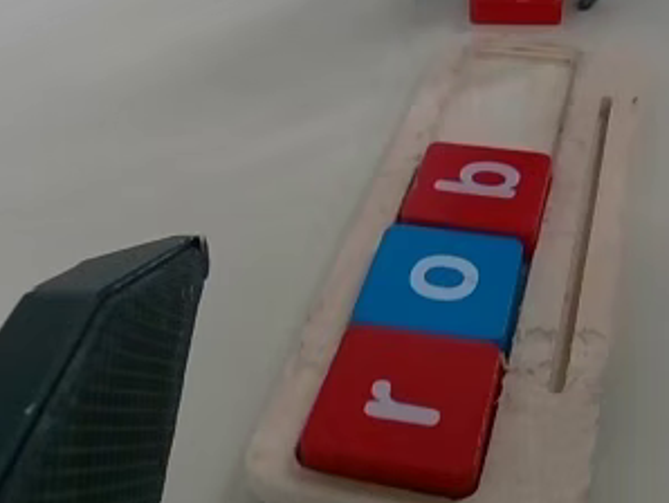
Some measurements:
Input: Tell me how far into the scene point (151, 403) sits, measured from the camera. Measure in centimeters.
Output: about 8.8 centimeters
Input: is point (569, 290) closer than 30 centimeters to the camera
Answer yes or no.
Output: yes
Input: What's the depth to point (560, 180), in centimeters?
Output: about 21.5 centimeters
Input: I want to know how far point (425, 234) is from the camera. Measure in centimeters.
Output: about 19.8 centimeters
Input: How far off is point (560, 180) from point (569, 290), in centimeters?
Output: about 4.0 centimeters
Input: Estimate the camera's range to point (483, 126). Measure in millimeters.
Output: about 238 millimeters
